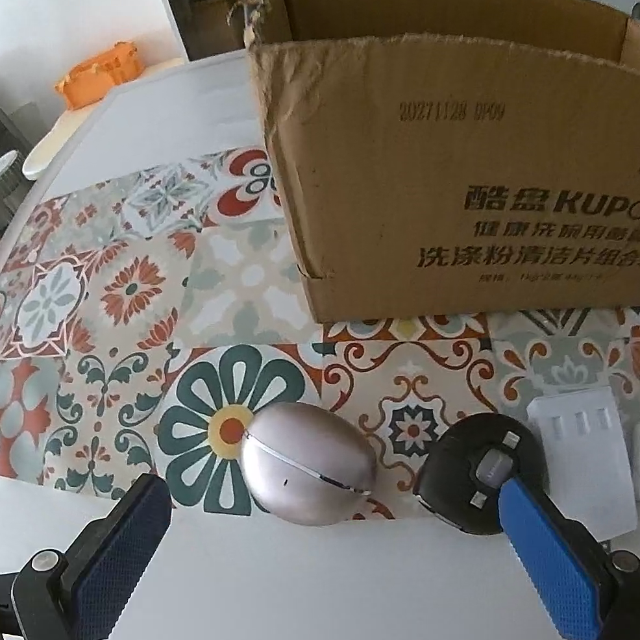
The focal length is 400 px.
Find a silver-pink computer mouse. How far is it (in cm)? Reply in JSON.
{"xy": [305, 463], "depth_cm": 15.9}
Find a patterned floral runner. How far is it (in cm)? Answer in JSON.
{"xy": [146, 317], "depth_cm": 23.7}
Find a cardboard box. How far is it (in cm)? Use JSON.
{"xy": [474, 143], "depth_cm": 10.8}
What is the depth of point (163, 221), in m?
0.28
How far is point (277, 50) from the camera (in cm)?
8.0
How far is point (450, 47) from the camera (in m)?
0.08
